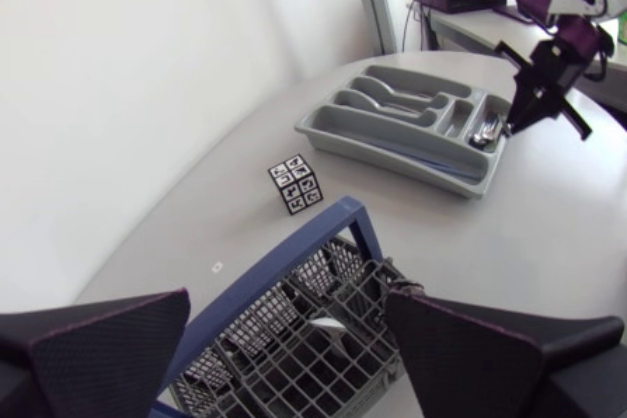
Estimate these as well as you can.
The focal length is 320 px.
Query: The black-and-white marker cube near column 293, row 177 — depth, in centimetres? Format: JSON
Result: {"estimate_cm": 47.9}
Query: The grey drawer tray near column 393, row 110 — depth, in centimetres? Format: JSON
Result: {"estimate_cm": 58.2}
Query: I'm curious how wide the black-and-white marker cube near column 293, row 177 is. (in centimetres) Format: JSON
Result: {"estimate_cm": 5.8}
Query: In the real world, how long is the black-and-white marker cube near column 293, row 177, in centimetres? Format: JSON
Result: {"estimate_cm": 8.1}
